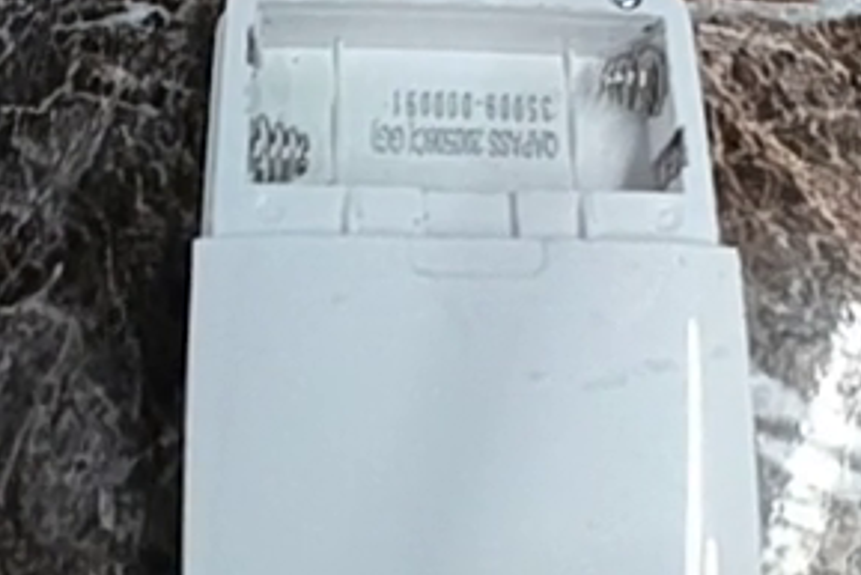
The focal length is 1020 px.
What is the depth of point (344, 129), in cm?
11.1
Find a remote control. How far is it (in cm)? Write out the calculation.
Pixel: (466, 546)
Endpoints: (183, 519), (758, 519)
Size in the image = 758 - 183 = 575 px
True size ≈ 5.3 cm
Depth = focal length · true size / size in the image = 1020 · 5.3 / 575 = 9.4 cm
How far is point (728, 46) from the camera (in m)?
0.123
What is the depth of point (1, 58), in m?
0.115
